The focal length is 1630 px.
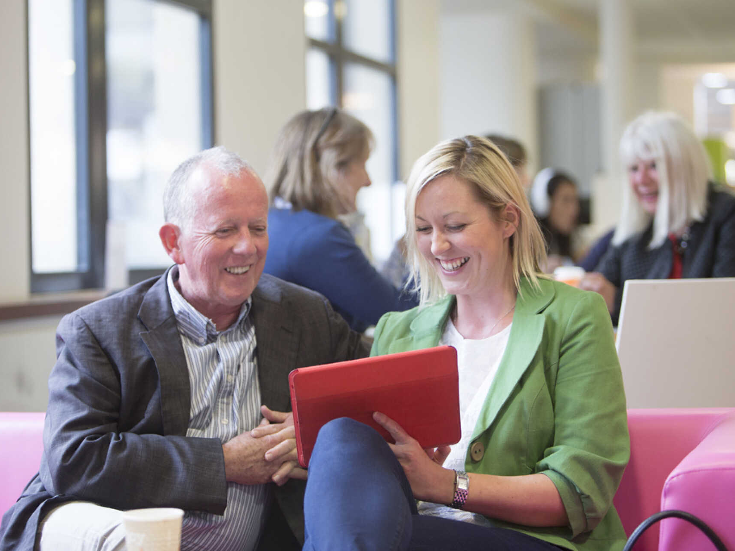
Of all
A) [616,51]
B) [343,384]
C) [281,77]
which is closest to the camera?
[343,384]

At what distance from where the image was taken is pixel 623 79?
19.9 metres

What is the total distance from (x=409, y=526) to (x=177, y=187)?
1.29 metres

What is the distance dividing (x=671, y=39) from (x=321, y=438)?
22.8 m

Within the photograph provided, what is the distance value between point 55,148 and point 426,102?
297 inches

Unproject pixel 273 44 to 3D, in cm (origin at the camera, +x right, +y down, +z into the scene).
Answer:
(-56, -138, 976)

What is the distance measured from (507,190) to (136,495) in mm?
973

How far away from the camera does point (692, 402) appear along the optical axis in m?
4.41

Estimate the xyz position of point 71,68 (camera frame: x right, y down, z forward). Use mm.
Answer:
(-1328, -929, 7324)

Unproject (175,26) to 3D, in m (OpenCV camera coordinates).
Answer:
(-1.05, -1.36, 8.92)

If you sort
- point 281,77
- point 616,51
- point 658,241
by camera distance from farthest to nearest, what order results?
point 616,51 → point 281,77 → point 658,241

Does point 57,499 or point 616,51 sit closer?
point 57,499

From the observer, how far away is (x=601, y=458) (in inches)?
115

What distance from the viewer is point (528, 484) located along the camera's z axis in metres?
2.95

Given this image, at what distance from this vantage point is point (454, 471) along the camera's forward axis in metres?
2.99

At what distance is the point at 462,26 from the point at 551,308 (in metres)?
17.1

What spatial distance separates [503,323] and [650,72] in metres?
24.2

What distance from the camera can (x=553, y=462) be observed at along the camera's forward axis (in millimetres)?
2950

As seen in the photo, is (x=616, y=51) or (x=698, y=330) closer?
(x=698, y=330)

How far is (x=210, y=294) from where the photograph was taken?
350 cm

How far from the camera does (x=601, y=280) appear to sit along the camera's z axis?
5853mm

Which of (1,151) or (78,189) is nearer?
(1,151)

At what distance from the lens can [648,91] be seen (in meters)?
27.0
